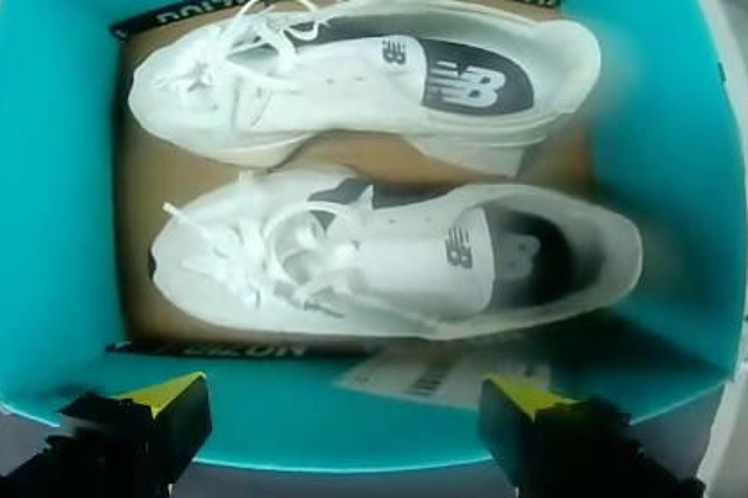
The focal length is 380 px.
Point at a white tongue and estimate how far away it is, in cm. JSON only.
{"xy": [435, 269], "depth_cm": 17.5}
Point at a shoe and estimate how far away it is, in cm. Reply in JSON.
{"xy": [471, 80], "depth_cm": 21.0}
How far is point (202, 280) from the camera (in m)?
0.207
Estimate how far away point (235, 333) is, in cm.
26.7
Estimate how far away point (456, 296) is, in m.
0.173
